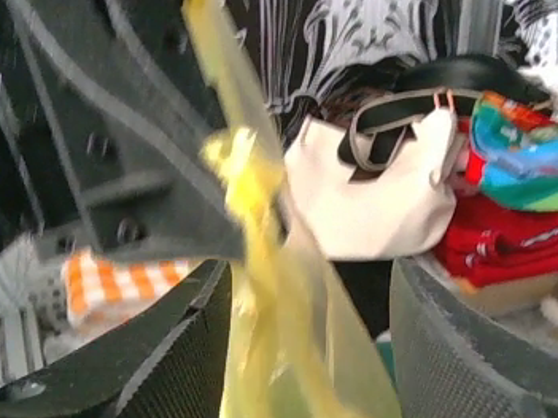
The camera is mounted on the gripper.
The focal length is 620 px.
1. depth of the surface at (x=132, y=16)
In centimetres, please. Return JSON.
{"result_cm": 18.9}
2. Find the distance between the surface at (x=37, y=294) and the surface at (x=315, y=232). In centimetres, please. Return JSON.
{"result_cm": 41.2}
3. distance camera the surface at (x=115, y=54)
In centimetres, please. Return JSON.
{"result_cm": 18.9}
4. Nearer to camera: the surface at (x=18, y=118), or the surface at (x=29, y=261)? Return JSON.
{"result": "surface at (x=18, y=118)"}
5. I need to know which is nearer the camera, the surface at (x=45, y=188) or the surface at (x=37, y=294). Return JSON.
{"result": "surface at (x=45, y=188)"}
